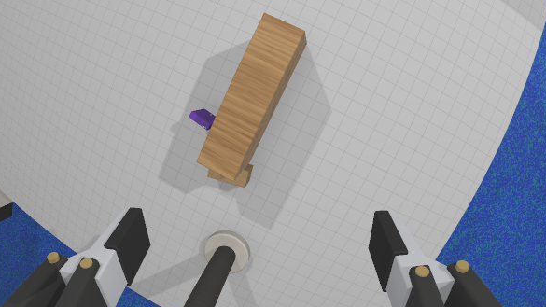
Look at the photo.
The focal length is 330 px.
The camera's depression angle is 77°.
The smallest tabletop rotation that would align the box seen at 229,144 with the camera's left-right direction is 65°.
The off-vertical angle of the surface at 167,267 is 90°.
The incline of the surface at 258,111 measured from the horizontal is 1°.
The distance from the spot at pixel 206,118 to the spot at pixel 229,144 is 4 inches.
